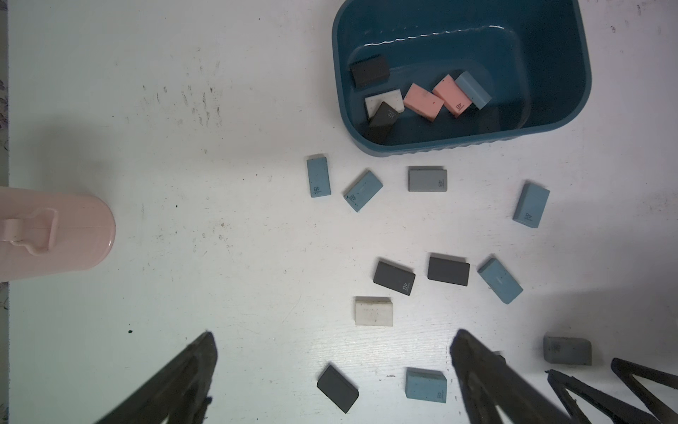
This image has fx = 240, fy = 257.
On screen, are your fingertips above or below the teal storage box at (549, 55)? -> Below
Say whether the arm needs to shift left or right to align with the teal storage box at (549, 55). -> Right
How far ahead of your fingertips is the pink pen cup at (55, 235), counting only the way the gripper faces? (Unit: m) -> About 0.143 meters
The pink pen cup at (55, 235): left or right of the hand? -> Left
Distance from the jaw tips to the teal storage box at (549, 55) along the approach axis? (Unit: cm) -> About 24.2 centimeters
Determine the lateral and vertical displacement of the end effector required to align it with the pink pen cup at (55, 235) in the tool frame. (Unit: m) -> 0.286 meters left, then 0.044 meters down
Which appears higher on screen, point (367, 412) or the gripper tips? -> The gripper tips
